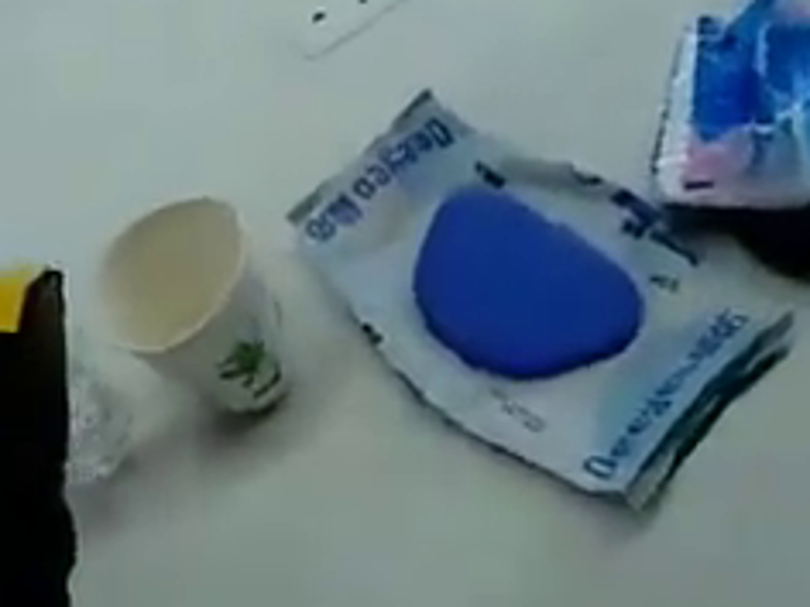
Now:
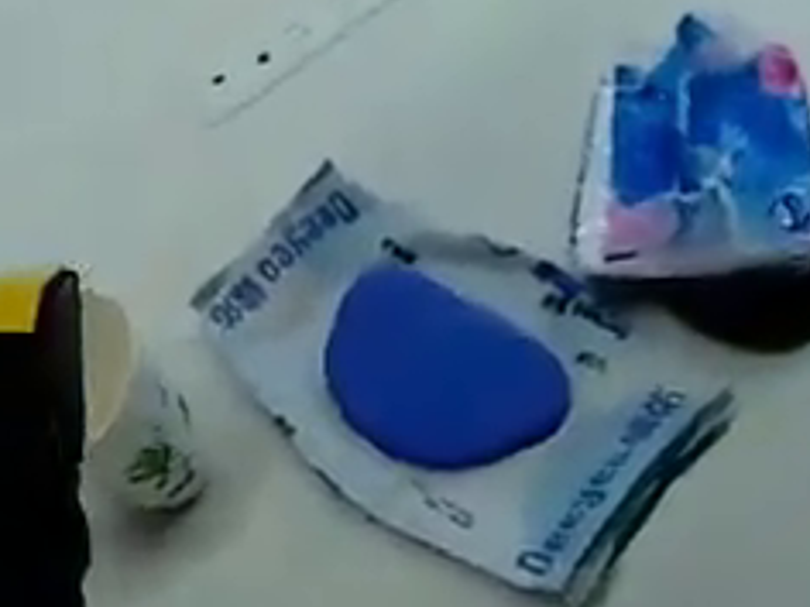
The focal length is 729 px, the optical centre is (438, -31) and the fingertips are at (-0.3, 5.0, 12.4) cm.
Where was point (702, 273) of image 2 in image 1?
[772, 205]
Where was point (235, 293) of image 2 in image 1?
[330, 209]
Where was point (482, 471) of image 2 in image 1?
[556, 381]
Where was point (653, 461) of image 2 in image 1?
[716, 376]
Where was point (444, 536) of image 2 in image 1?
[516, 440]
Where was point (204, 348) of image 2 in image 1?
[298, 260]
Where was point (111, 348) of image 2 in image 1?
[216, 249]
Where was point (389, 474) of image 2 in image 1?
[469, 382]
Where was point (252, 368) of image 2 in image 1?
[344, 280]
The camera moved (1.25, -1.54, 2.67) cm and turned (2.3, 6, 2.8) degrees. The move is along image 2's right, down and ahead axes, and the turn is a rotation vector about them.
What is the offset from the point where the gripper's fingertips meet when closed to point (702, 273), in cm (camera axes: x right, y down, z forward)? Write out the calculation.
Same point in image 1: (772, 205)
Lens distortion: too large to triangulate
Estimated depth ≈ 25.0 cm
Right of the camera ≈ 10.2 cm
Down from the camera ≈ 11.7 cm
From the fingertips = (right, down, depth) - fingertips = (10.2, 11.7, 25.0) - (-0.3, 5.0, 12.4) = (10.5, 6.7, 12.6) cm
Between the fingers? no
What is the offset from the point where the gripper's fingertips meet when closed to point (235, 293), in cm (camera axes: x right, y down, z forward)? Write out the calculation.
Same point in image 1: (330, 209)
Lens distortion: too large to triangulate
Estimated depth ≈ 30.4 cm
Right of the camera ≈ -9.4 cm
Down from the camera ≈ 15.0 cm
From the fingertips = (right, down, depth) - fingertips = (-9.4, 15.0, 30.4) - (-0.3, 5.0, 12.4) = (-9.1, 10.0, 18.0) cm
Between the fingers? no
